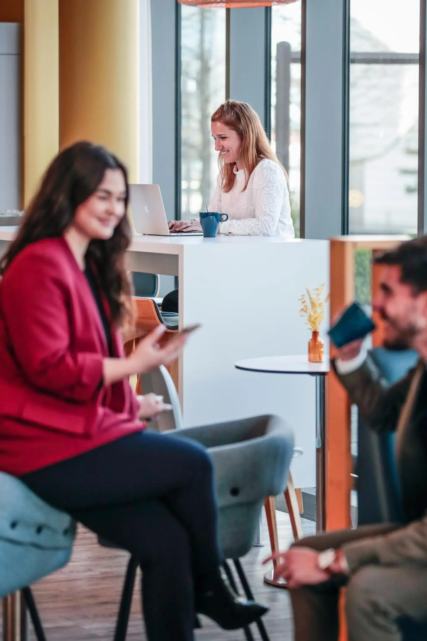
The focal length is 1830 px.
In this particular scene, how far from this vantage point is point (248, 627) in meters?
4.34

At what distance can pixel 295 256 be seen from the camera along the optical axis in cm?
693

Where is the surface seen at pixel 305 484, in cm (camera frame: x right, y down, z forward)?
(36, 65, 730)

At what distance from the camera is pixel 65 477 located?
149 inches

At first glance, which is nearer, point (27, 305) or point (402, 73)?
point (27, 305)

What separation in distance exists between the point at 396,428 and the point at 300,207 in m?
8.44

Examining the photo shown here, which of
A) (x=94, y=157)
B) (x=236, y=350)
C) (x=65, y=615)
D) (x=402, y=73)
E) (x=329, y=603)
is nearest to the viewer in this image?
(x=329, y=603)

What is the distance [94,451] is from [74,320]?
0.28 metres

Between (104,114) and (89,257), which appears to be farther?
(104,114)

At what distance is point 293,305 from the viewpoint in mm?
6998

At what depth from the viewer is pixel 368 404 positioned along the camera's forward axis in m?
3.64

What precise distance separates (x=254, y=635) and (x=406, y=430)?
75.7 inches

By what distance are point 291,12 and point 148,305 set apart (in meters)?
5.02

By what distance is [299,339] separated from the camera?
23.2 ft

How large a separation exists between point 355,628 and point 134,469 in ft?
2.77

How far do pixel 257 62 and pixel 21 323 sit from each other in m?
8.80

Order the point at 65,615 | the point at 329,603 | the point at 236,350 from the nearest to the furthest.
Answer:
the point at 329,603
the point at 65,615
the point at 236,350

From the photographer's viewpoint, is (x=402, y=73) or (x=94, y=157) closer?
(x=94, y=157)

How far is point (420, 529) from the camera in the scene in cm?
315

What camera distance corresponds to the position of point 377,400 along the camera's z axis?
3637 millimetres

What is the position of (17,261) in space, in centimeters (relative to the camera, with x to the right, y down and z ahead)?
(-42, -13, 389)

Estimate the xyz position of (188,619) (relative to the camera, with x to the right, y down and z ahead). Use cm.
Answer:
(-5, 62, 380)

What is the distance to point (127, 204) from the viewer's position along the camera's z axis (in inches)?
169
